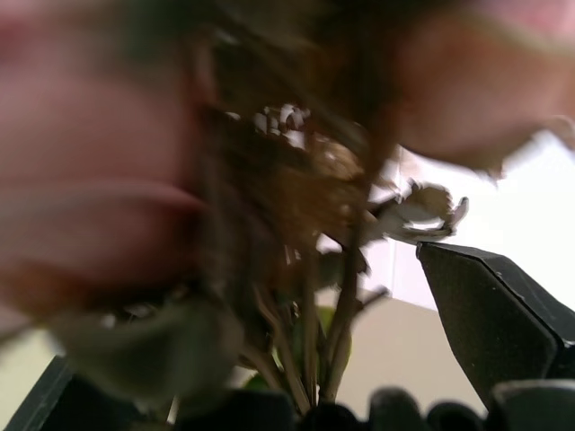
Input: The spot at (x=381, y=183) and the spot at (x=187, y=146): which of them is farther from the lens?
Output: the spot at (x=381, y=183)
Input: Find the distance between the spot at (x=30, y=137) and the camera. Use mm.
Output: 60 mm
Input: Am I right that the spot at (x=324, y=263) is closer to the camera than the spot at (x=129, y=297), or not? Yes or no?
Output: no
